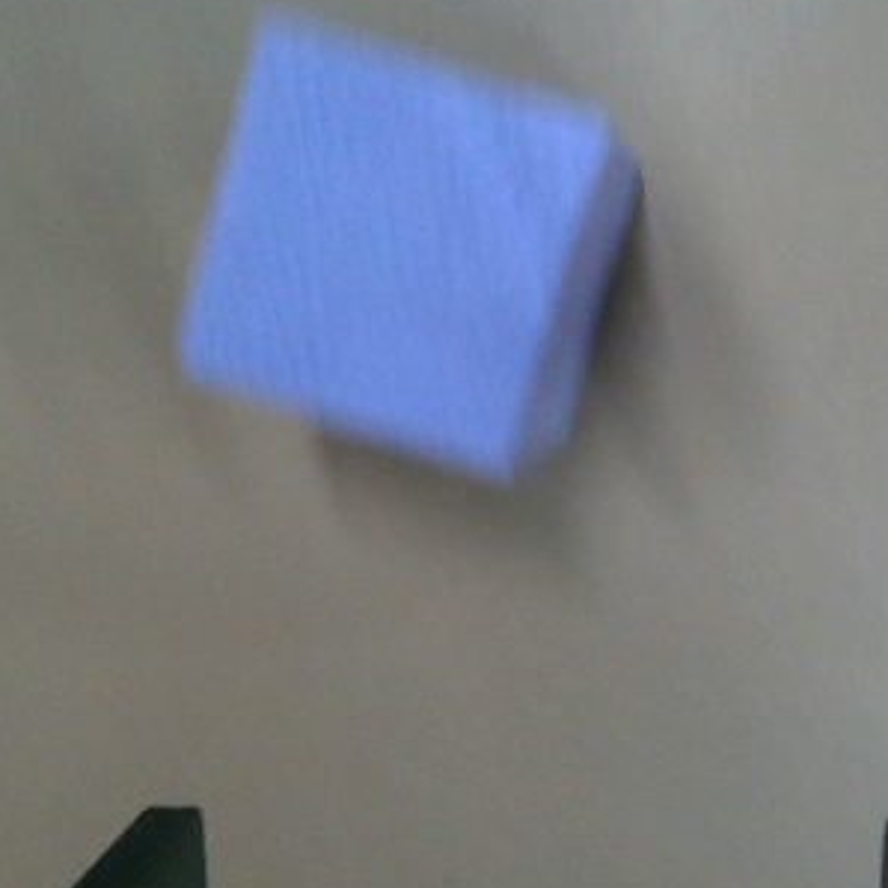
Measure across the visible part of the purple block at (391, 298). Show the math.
True size ~ 6.2 cm
Opposite edges: (350, 435), (462, 69)
Size in pixels = sqrt((462 - 350)**2 + (435 - 69)**2) = 383 px
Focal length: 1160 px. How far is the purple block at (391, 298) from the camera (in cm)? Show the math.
Depth = focal length * true size / size in pixels = 1160 * 6.2 / 383 = 18.8 cm
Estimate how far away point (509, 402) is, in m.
0.188
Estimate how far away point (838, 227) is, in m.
0.240
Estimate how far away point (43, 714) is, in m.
0.270
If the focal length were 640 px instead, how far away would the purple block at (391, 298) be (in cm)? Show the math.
Depth = focal length * true size / size in pixels = 640 * 6.2 / 383 = 10.4 cm
